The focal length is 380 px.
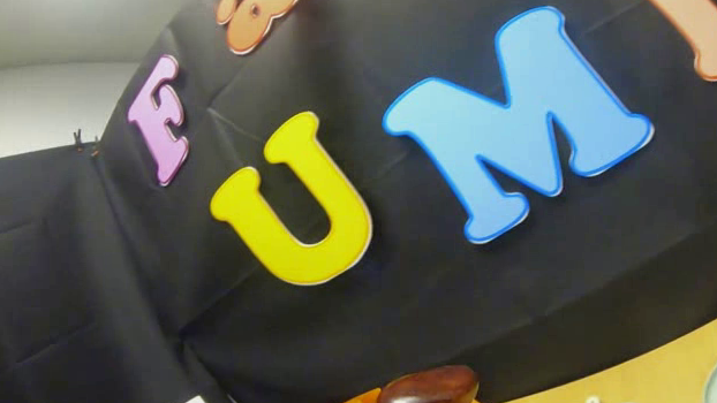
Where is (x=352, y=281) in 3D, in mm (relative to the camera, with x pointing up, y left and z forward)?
(-175, 14, 700)

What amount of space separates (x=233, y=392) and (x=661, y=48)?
1196 millimetres

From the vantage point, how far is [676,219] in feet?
1.360

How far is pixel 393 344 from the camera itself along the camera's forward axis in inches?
26.78

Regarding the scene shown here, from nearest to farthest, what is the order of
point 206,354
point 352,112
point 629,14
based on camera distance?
point 629,14, point 352,112, point 206,354

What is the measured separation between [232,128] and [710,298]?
1008 mm

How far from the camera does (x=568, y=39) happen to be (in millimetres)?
453

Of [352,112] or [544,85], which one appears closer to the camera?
[544,85]

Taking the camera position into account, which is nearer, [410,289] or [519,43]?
[519,43]

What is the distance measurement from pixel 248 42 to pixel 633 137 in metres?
0.768

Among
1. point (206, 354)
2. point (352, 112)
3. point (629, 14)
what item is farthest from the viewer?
point (206, 354)

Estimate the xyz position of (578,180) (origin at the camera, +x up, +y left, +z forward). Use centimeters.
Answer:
(4.4, -33.0, 49.0)

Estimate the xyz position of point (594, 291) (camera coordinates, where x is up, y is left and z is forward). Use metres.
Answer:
(-0.163, -0.383, 0.498)

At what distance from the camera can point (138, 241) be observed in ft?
2.756

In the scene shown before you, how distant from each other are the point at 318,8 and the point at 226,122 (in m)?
0.335

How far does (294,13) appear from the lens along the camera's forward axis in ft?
2.182

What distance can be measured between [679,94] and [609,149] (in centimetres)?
16.6

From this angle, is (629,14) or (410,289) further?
(410,289)

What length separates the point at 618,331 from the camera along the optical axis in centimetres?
48.3

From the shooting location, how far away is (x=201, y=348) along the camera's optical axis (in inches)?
31.49

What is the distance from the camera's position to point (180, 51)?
32.05 inches

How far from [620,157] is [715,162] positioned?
0.173 meters

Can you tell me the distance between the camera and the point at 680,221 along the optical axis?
41.1 centimetres
